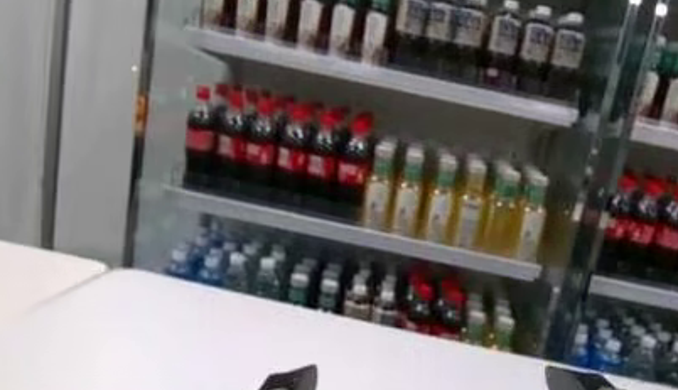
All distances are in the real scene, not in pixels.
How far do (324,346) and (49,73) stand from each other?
1834 mm

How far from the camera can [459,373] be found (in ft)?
1.623

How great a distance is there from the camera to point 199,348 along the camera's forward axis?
47.0cm

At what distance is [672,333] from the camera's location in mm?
1359

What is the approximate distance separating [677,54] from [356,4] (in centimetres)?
73.8

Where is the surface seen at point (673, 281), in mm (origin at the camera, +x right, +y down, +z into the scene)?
(797, 202, 1228)

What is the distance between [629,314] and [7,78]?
2134 millimetres

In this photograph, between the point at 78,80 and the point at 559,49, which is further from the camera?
the point at 78,80

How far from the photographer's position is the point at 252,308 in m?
0.564

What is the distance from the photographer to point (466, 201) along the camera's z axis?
1.268 meters

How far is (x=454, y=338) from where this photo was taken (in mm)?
1288

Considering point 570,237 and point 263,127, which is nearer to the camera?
point 570,237

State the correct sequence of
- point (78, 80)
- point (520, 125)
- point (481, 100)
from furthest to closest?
1. point (78, 80)
2. point (520, 125)
3. point (481, 100)

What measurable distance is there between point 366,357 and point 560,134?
1.015 meters

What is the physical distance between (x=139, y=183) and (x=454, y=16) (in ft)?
2.587

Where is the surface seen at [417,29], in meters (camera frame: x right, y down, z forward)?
(0.180, -0.369, 1.271)

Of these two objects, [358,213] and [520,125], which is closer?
[358,213]

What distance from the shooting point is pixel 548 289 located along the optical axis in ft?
3.903

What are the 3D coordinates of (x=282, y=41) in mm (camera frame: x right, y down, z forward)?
(-122, -345, 1318)

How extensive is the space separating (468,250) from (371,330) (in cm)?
75.8

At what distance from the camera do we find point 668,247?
1.216 m

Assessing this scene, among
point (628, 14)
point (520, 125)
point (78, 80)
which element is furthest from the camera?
point (78, 80)

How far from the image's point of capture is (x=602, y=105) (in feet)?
3.604
